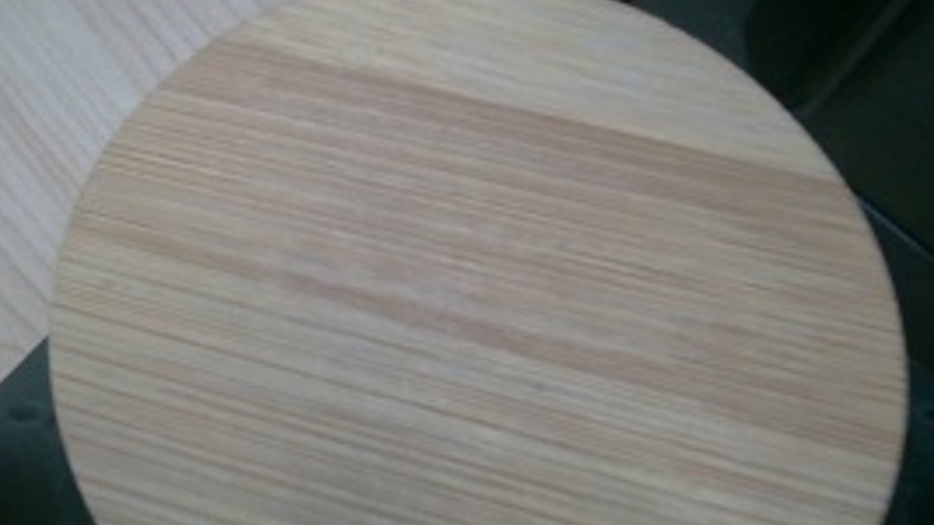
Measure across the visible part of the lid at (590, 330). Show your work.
Real size ≈ 7.0 cm
Edge pixels: (54, 330), (900, 330)
Size in pixels = 900 - 54 = 846 px
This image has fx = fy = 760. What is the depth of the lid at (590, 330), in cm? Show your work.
Distance from the camera = focal length · real size / size in pixels = 760 · 7.0 / 846 = 6.3 cm
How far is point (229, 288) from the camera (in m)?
0.064
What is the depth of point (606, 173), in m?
0.066
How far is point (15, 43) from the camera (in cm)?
18.8
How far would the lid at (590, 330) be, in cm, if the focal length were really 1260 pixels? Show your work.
Distance from the camera = focal length · real size / size in pixels = 1260 · 7.0 / 846 = 10.4 cm
